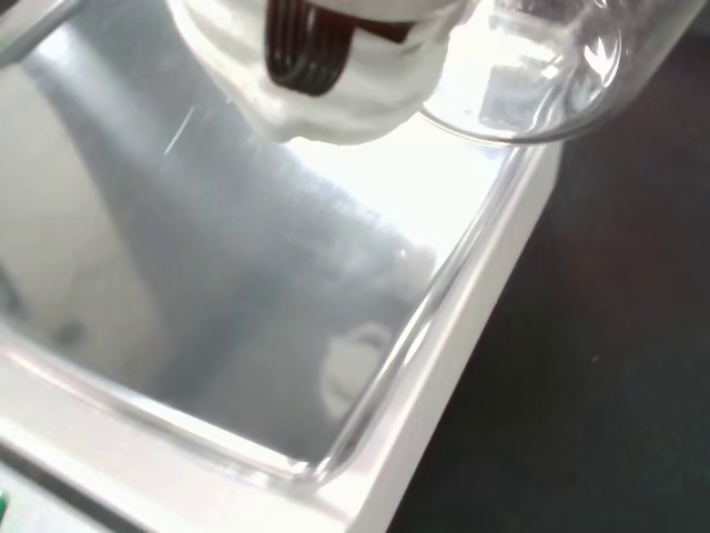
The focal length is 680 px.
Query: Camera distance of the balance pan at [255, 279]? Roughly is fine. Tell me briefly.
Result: Roughly 10 inches from the viewpoint.
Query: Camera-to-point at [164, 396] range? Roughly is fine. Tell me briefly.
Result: Approximately 9 inches.
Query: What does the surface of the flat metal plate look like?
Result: It is shiny and reflective, with blurry reflections and a few light scratches.
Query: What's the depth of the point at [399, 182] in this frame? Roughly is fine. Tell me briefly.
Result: Roughly 11 inches from the viewpoint.
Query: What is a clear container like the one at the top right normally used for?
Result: It is normally used for holding things such as liquids.
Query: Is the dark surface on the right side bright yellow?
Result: No, it's nearly black.
